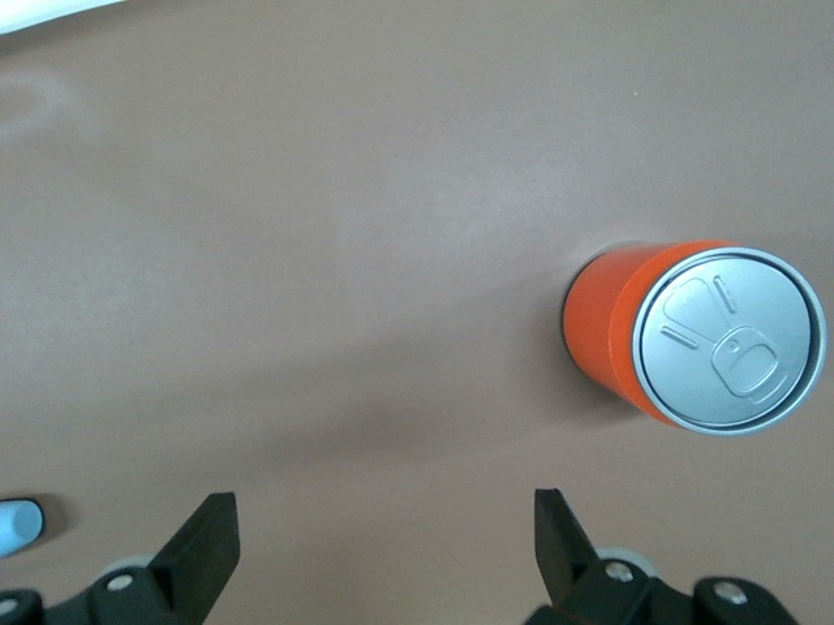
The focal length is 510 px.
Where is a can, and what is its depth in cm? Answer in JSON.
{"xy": [701, 331], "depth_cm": 43.1}
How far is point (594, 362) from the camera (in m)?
0.540
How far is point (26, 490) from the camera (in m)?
0.672
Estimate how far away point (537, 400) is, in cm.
64.6
